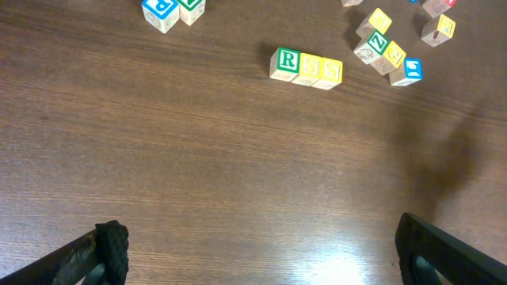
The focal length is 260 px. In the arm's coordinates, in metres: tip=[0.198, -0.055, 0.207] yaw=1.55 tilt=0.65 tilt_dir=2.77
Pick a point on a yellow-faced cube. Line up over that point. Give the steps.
Yellow-faced cube: pixel (331, 66)
Spot straight below the gripper: (205, 197)
Offset right in the picture ≈ 0.154 m
Offset up in the picture ≈ 0.169 m
Picture right, in the arm's axes = (cos(yaw), sin(yaw)) = (cos(1.55), sin(1.55)) = (0.021, 1.000)
Picture up, in the arm's axes = (-sin(yaw), cos(yaw)) = (-1.000, 0.021)
Move = offset right * picture right + offset up * picture up = 0.154 * (0.021, 1.000) + 0.169 * (-1.000, 0.021) = (-0.166, 0.158) m
Goal = tip + move = (0.198, -0.055) + (-0.166, 0.158) = (0.032, 0.103) m
Distance to move = sqrt((-0.166)^2 + 0.158^2) = 0.229 m
Lined up before moving (within 0.02 m)? 0.229 >= 0.02, so no
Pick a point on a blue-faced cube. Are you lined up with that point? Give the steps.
Blue-faced cube: pixel (159, 12)
Spot straight below the gripper: (205, 197)
Offset right in the picture ≈ -0.062 m
Offset up in the picture ≈ 0.207 m
Picture right, in the arm's axes = (cos(yaw), sin(yaw)) = (cos(1.55), sin(1.55)) = (0.021, 1.000)
Picture up, in the arm's axes = (-sin(yaw), cos(yaw)) = (-1.000, 0.021)
Move = offset right * picture right + offset up * picture up = -0.062 * (0.021, 1.000) + 0.207 * (-1.000, 0.021) = (-0.208, -0.058) m
Goal = tip + move = (0.198, -0.055) + (-0.208, -0.058) = (-0.010, -0.113) m
Distance to move = sqrt((-0.208)^2 + (-0.058)^2) = 0.216 m
Lined up (within 0.02 m)? 0.216 >= 0.02, so no
